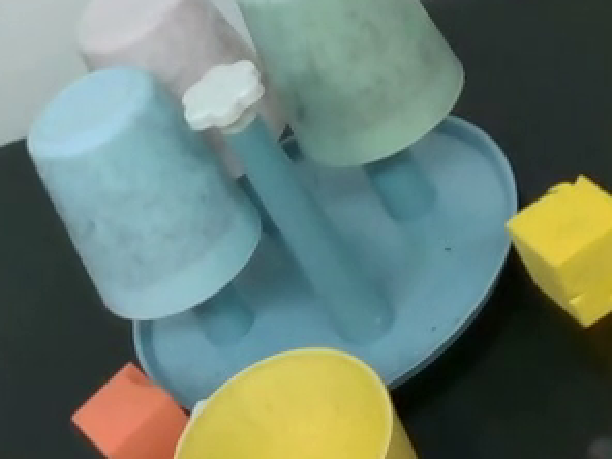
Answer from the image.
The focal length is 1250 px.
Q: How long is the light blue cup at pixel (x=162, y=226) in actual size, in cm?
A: 9.9
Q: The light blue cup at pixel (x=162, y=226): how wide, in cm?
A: 6.8
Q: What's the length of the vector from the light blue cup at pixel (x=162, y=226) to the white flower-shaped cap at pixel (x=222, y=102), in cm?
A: 5.8
